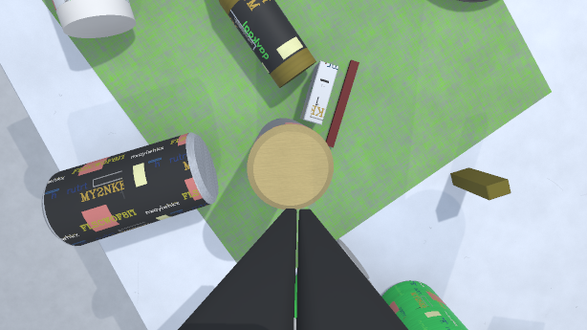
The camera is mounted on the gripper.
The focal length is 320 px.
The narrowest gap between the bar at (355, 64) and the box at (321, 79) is 0.015 m.
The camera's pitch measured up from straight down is 11°.
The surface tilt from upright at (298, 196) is 90°.
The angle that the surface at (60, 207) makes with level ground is 12°.
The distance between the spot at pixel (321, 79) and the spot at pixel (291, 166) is 0.118 m.
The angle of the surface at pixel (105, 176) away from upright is 54°.
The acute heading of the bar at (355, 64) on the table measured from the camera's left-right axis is 73°.
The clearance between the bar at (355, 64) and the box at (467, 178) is 0.132 m.
